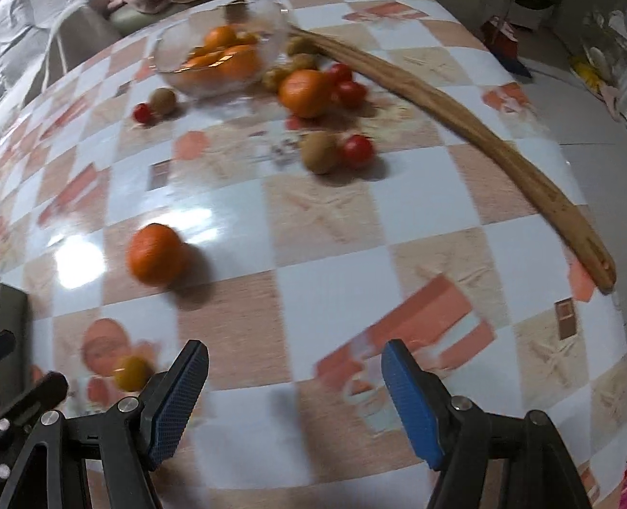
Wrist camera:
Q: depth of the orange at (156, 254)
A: About 14.3 cm
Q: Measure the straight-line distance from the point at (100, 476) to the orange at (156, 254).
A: About 18.0 cm
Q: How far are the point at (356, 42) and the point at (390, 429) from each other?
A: About 31.5 cm
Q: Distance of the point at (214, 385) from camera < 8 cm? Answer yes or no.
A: No
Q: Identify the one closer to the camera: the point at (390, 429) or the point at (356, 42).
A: The point at (390, 429)
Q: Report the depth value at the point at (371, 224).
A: About 17.0 cm
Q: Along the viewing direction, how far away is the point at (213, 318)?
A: About 16.0 cm
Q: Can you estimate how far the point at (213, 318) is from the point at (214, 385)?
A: About 3.9 cm
